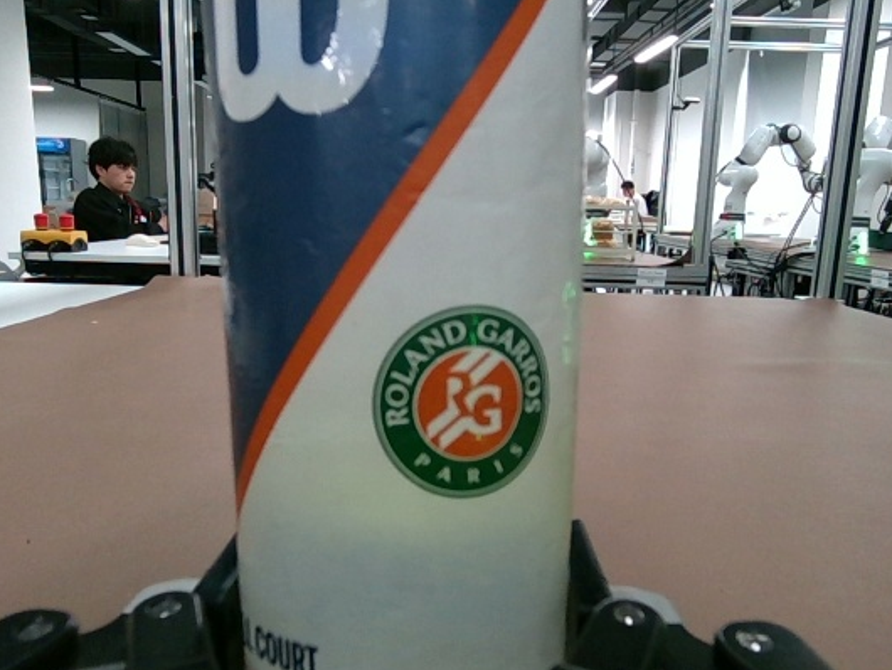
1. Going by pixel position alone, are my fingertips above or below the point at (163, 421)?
below
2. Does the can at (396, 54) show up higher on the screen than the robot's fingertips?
yes
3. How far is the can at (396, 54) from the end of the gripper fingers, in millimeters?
125 millimeters
